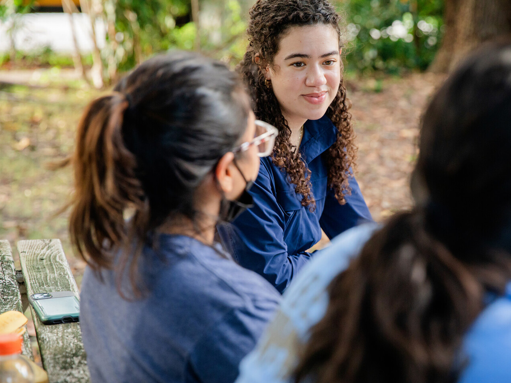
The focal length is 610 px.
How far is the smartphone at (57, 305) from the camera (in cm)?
204.3
